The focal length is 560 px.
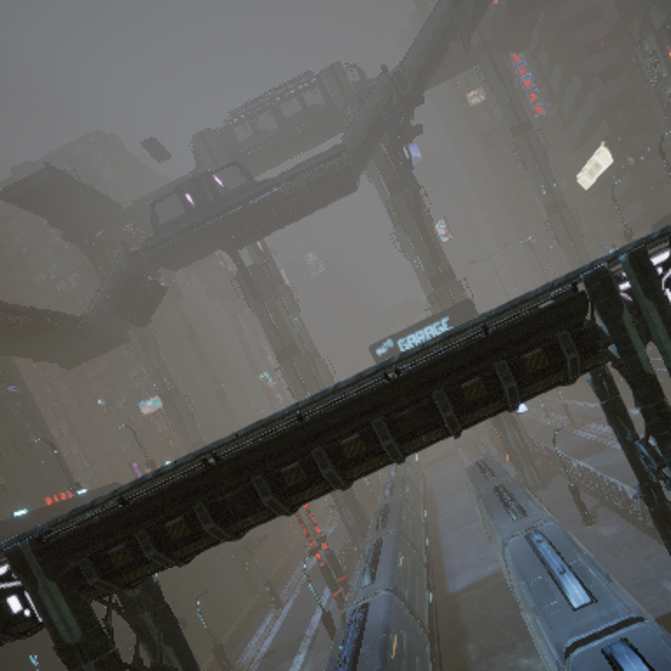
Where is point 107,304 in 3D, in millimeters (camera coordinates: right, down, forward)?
(-18145, -1930, 49164)

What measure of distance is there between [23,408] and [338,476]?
48486mm

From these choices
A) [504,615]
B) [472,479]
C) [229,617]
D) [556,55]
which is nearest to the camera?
[504,615]

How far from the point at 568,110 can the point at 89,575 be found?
71.1 meters

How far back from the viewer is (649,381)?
1065 cm

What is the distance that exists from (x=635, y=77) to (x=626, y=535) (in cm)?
5226

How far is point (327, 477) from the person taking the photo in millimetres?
11102

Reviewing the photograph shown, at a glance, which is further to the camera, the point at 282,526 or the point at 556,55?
the point at 556,55

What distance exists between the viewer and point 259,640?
36.2 m

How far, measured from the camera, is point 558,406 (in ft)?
235

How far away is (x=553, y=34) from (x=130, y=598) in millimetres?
69443

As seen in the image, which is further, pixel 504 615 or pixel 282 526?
pixel 282 526

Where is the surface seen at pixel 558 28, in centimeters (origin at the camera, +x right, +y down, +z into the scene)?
(2395, -3175, 6236)

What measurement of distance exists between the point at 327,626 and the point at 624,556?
15.2 meters

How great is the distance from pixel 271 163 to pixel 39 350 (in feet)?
114

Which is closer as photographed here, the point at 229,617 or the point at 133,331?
the point at 229,617

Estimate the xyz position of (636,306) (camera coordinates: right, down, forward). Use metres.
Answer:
(6.84, -0.62, 12.14)

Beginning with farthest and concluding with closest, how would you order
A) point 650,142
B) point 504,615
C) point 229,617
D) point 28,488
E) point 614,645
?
1. point 650,142
2. point 28,488
3. point 229,617
4. point 504,615
5. point 614,645

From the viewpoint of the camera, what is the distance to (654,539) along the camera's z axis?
23288 millimetres

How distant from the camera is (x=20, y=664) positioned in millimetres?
25493

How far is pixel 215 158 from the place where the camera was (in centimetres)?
6587

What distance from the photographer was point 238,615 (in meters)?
45.0

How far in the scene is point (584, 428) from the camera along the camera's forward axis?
51.5 m
